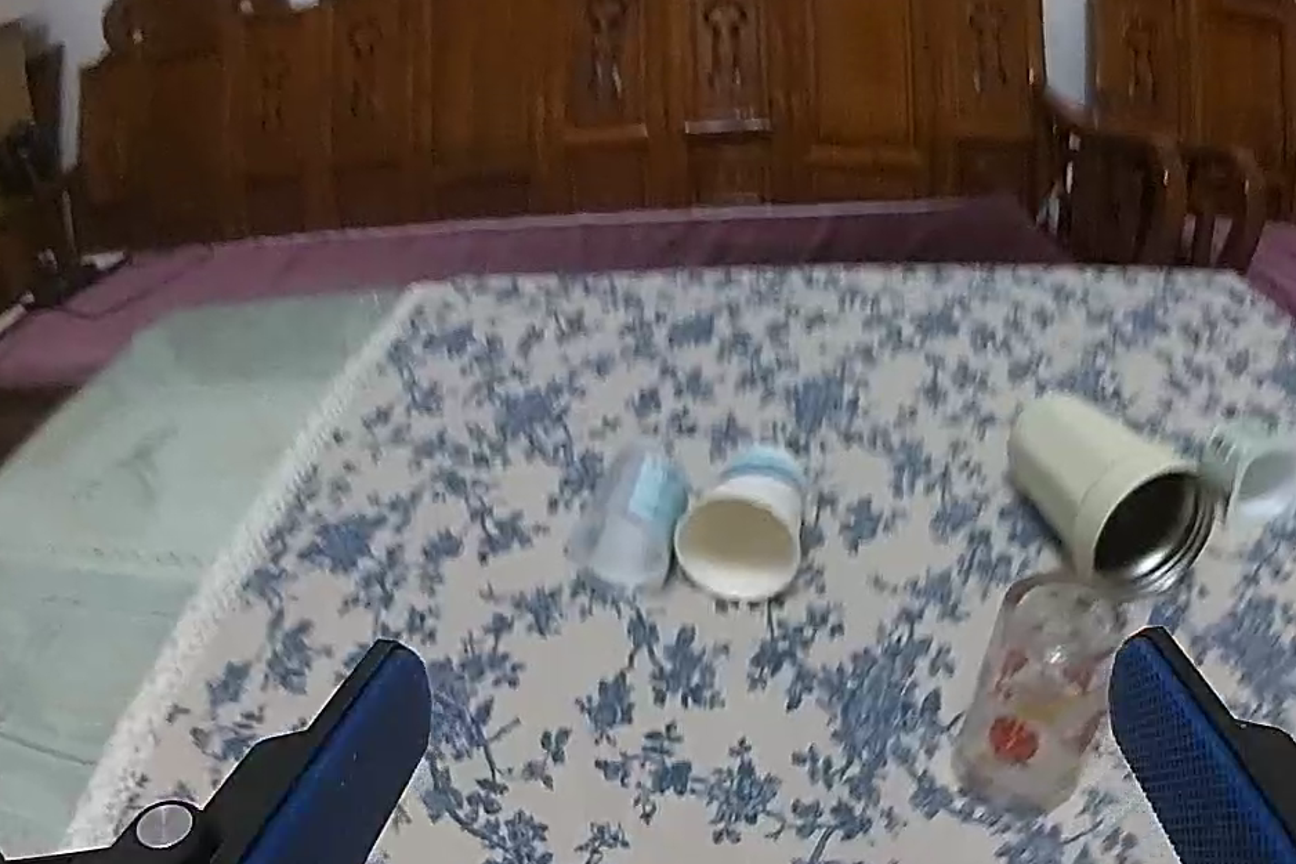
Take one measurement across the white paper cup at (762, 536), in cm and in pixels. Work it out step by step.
Actual size ≈ 6.6 cm
Endpoints: (709, 489), (798, 568)
Size in pixels = sqrt((798 - 709)^2 + (568 - 489)^2) = 119 px
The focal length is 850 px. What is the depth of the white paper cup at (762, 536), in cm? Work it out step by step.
Depth = focal length * actual size / size in pixels = 850 * 6.6 / 119 = 47.1 cm
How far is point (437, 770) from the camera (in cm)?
36.6
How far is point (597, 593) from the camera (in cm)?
48.4
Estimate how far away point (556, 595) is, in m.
0.484
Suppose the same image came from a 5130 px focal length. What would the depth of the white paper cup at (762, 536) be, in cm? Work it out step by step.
Depth = focal length * actual size / size in pixels = 5130 * 6.6 / 119 = 284.5 cm
